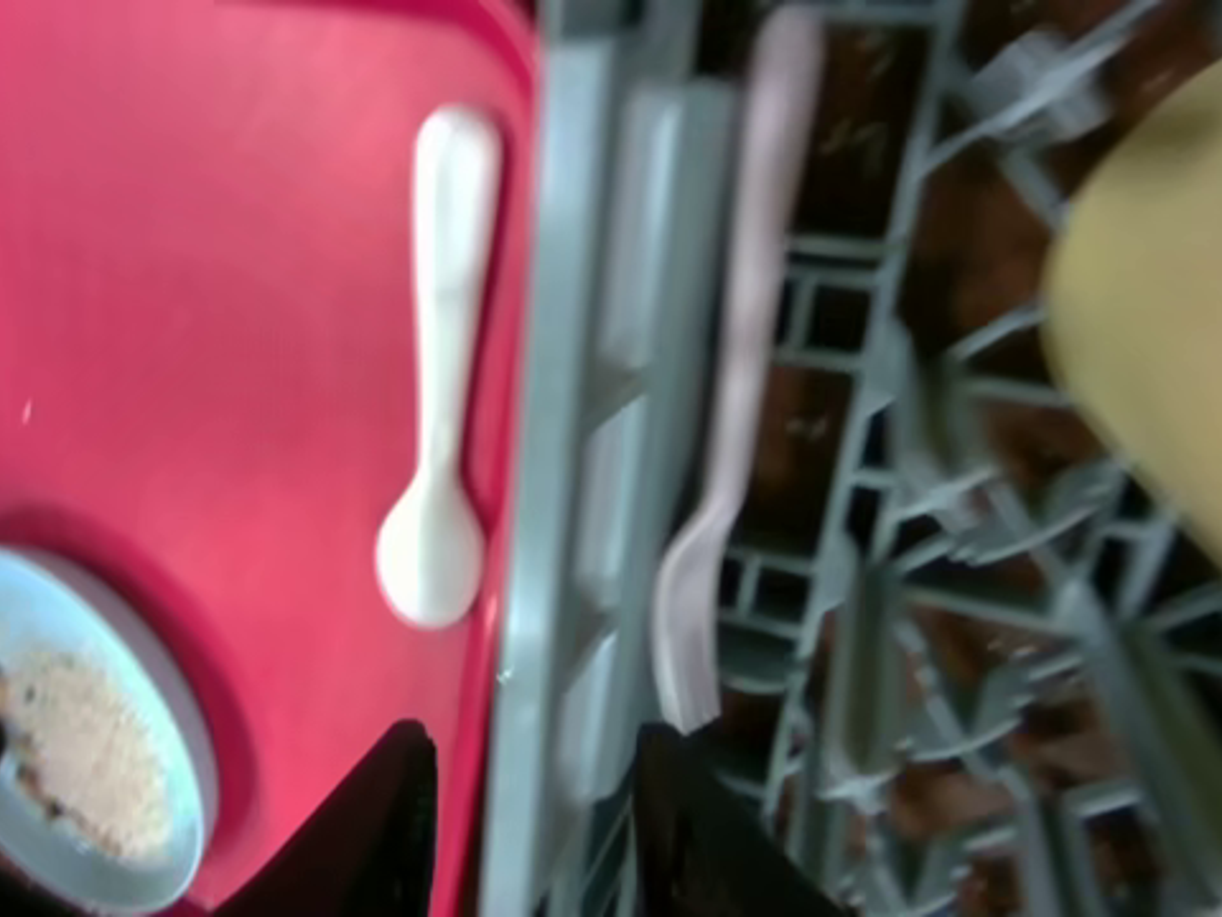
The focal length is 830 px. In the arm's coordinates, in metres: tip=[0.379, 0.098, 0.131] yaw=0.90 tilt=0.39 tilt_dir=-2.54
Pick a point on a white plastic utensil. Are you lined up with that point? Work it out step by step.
White plastic utensil: at (428, 546)
Going straight down, the gripper lands at: (707, 467)
Gap right in the image ≈ -0.088 m
Gap up in the image ≈ -0.045 m
Image right, in the arm's axes = (cos(yaw), sin(yaw)) = (cos(0.90), sin(0.90)) = (0.622, 0.783)
Image up, in the arm's axes = (-sin(yaw), cos(yaw)) = (-0.783, 0.622)
Move = gap right × image right + gap up × image up = -0.088 × (0.622, 0.783) + (-0.045) × (-0.783, 0.622) = (-0.020, -0.097) m
Goal = tip + move = (0.379, 0.098) + (-0.020, -0.097) = (0.359, 0.001) m
Length of the move = √((-0.020)² + (-0.097)²) = 0.099 m
Lined up (within 0.02 m)? 0.099 ≥ 0.02, so no
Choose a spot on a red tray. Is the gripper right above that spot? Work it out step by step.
Red tray: at (118, 164)
Going straight down, the gripper lands at: (707, 467)
Gap right in the image ≈ -0.203 m
Gap up in the image ≈ 0.069 m
Image right, in the arm's axes = (cos(yaw), sin(yaw)) = (cos(0.90), sin(0.90)) = (0.622, 0.783)
Image up, in the arm's axes = (-sin(yaw), cos(yaw)) = (-0.783, 0.622)
Move = gap right × image right + gap up × image up = -0.203 × (0.622, 0.783) + 0.069 × (-0.783, 0.622) = (-0.180, -0.116) m
Goal = tip + move = (0.379, 0.098) + (-0.180, -0.116) = (0.199, -0.018) m
Length of the move = √((-0.180)² + (-0.116)²) = 0.214 m
Lined up (within 0.02 m)? 0.214 ≥ 0.02, so no
